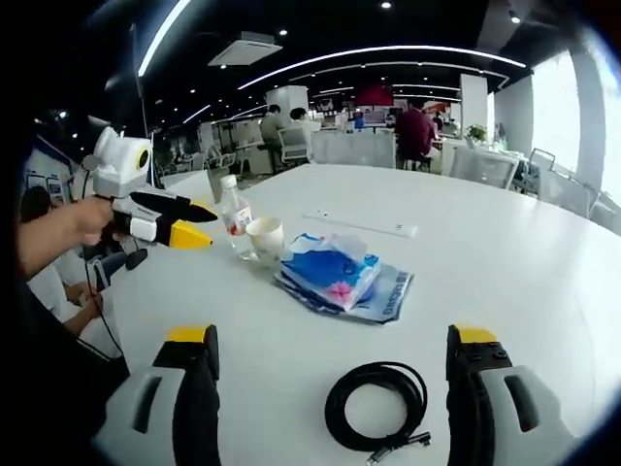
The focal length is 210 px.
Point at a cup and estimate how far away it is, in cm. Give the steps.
Position in the image: (270, 251)
Opposite edges: (254, 247), (283, 233)
Apparent size = √((283 - 254)² + (247 - 233)²) = 32 px
Physical size ≈ 6.1 cm
Distance = focal length × physical size / apparent size = 210 × 6.1 / 32 = 40.0 cm
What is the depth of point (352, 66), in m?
3.782
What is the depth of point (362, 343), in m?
0.239
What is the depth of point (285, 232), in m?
0.504
